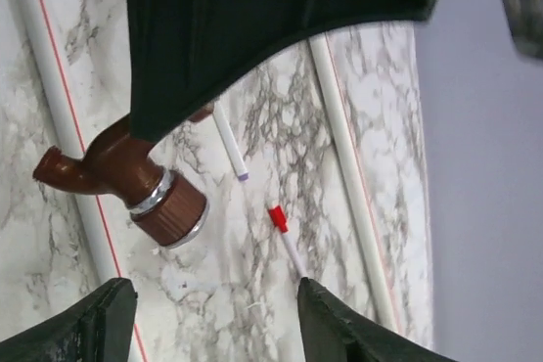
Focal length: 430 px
[request] With y measured downward from the top of the image, whose center has the higher y number, the copper-brown faucet at (116,170) or the white pipe at (47,46)? Answer in JSON.
[reply] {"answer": "the copper-brown faucet"}
[request] Working up from the photo's lower edge, would the copper-brown faucet at (116,170) be met later than the white pipe at (47,46)? Answer in JSON.
[reply] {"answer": "no"}
[request] From the wrist camera's view, if the gripper slides left, is it moving toward or away from the white pipe at (47,46)? Answer in JSON.
[reply] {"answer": "toward"}
